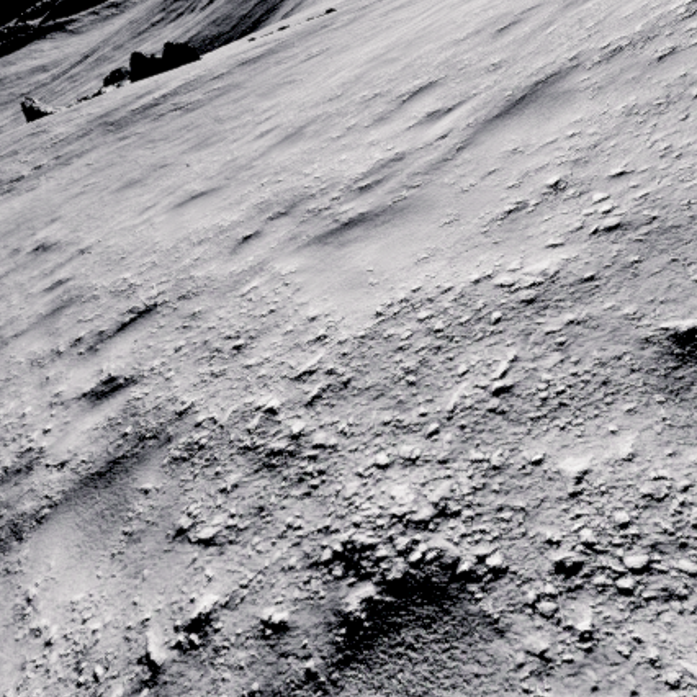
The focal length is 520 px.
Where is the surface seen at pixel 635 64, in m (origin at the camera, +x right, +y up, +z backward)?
(1.93, 1.94, -3.64)

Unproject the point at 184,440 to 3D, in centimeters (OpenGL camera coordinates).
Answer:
(-99, -54, -308)

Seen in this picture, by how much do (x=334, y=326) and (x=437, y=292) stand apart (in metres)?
0.65

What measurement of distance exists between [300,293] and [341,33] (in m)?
13.3

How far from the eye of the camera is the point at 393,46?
8.67 meters

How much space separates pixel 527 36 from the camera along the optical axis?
567cm

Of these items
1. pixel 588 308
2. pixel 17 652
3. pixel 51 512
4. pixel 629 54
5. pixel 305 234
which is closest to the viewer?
pixel 588 308

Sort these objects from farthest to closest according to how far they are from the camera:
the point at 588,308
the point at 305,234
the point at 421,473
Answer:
the point at 305,234 > the point at 588,308 > the point at 421,473

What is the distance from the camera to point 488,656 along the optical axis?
1.57 meters

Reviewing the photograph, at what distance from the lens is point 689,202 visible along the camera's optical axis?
2.40 m

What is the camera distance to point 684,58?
3353 mm

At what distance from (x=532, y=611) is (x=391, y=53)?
28.0ft

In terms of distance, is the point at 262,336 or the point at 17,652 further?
the point at 262,336

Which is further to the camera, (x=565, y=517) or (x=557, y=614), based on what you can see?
(x=565, y=517)

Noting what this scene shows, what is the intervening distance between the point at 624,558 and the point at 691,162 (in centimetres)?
199

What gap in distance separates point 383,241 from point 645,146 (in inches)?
62.6

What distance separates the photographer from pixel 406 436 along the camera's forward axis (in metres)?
2.26

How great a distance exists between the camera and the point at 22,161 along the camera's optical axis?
73.5ft

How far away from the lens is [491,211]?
3.23 meters

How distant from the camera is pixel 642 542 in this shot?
1587 millimetres

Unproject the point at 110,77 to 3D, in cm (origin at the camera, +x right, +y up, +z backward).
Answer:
(-3238, 3680, -6595)

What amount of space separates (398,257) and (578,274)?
1230 mm

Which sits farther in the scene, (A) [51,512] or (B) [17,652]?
(A) [51,512]
